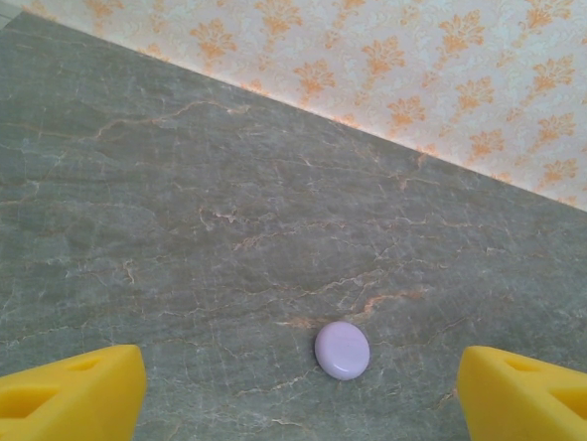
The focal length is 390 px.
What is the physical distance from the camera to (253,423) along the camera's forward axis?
29.3 centimetres

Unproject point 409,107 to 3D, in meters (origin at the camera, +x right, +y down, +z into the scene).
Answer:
(0.167, -0.162, 0.558)

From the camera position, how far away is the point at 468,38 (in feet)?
1.568

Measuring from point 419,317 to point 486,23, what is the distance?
357 millimetres

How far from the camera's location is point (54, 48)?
45.1 cm

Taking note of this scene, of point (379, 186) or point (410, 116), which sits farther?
point (410, 116)

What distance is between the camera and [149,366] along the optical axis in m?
0.291

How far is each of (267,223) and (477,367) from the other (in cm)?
32.9

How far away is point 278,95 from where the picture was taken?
1.818ft

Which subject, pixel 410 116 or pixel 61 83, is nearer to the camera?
pixel 61 83

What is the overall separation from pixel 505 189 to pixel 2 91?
66.5cm

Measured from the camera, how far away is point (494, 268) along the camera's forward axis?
1.600ft

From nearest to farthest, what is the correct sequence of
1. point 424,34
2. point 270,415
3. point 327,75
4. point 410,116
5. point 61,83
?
point 270,415, point 61,83, point 424,34, point 327,75, point 410,116

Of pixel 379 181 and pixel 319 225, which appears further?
pixel 379 181

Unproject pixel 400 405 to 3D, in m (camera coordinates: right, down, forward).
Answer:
(0.094, 0.162, 0.340)

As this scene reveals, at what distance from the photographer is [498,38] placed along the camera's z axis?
1.560 feet

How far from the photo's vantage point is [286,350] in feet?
1.097

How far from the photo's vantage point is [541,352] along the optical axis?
17.04 inches

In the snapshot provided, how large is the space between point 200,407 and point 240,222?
17.4cm

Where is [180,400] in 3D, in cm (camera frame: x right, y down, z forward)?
(-8.3, 13.2, 28.5)

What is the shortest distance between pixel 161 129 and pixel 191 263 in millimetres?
171

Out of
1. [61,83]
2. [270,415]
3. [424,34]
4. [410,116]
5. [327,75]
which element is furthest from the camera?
[410,116]

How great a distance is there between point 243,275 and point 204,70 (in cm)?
31.6
